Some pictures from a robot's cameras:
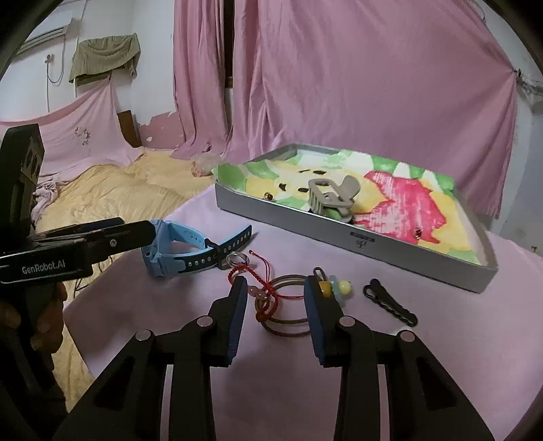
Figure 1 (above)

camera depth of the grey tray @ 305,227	203 millimetres.
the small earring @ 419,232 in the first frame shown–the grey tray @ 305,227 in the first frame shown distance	145 millimetres.
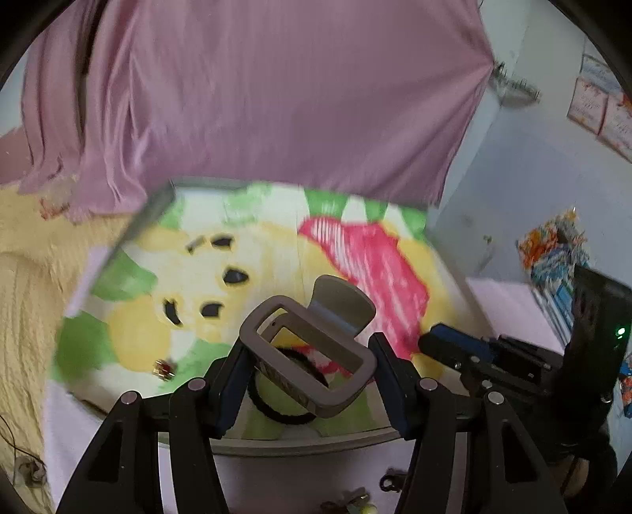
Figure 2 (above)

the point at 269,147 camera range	750 millimetres.
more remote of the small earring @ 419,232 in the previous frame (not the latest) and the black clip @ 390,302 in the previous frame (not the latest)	The small earring.
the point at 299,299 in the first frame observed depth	153 millimetres.
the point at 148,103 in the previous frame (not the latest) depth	1571 millimetres.
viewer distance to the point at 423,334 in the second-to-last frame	116 millimetres.
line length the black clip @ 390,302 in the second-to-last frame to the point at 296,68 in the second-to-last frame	1030 millimetres.
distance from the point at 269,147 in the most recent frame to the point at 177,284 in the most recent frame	728 millimetres.
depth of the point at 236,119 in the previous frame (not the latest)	1030 millimetres.
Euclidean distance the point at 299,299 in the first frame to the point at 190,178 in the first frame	1176 millimetres.
